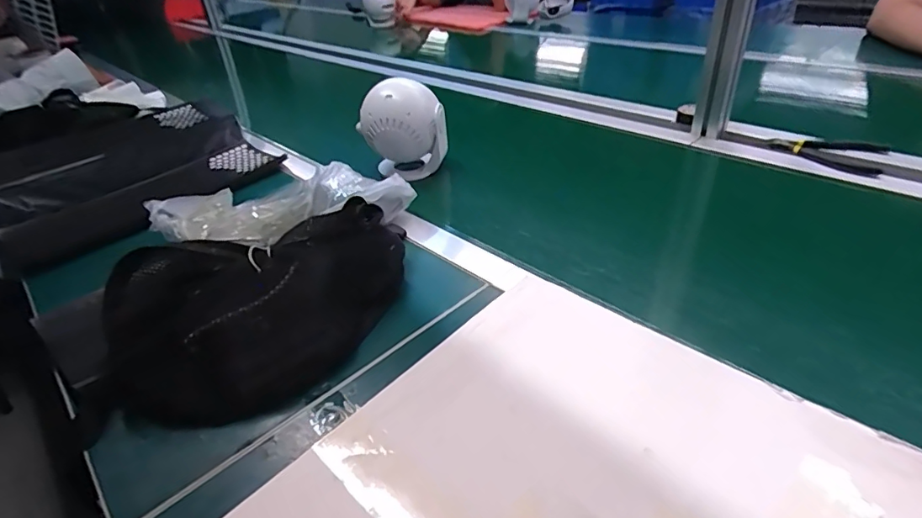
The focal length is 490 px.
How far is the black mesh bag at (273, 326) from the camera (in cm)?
43.4
